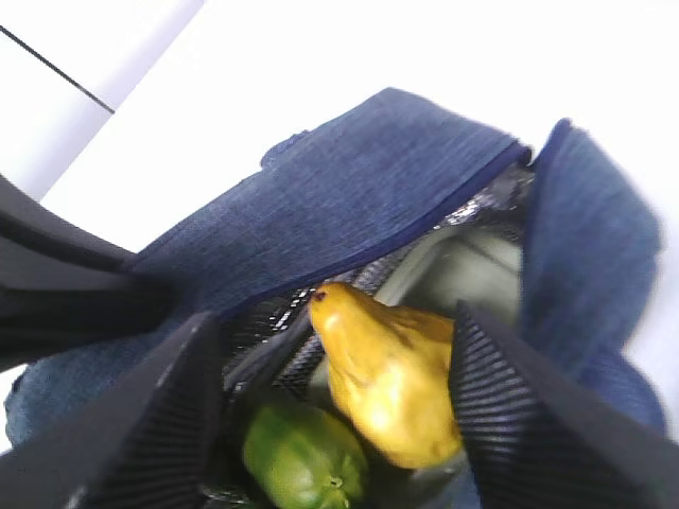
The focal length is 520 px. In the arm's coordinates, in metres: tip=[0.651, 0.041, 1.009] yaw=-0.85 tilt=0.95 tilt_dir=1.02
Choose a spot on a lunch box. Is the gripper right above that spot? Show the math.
Lunch box: pixel (456, 270)
Where the gripper would land: (482, 435)
Error right in the image ~ 0.007 m (as if seen from straight overhead; perspective puts the point's pixel left of the landing spot)
Error up in the image ~ 0.079 m
Image right, in the arm's axes = (cos(yaw), sin(yaw)) = (cos(-0.85), sin(-0.85)) = (0.660, -0.751)
Image up, in the arm's axes = (-sin(yaw), cos(yaw)) = (0.751, 0.660)
Move = error right * image right + error up * image up = 0.007 * (0.660, -0.751) + 0.079 * (0.751, 0.660) = (0.064, 0.047) m
Goal = tip + move = (0.651, 0.041) + (0.064, 0.047) = (0.715, 0.088) m
Length of the move = sqrt(0.064**2 + 0.047**2) = 0.079 m
Lined up (within 0.02 m)? 0.079 >= 0.02, so no
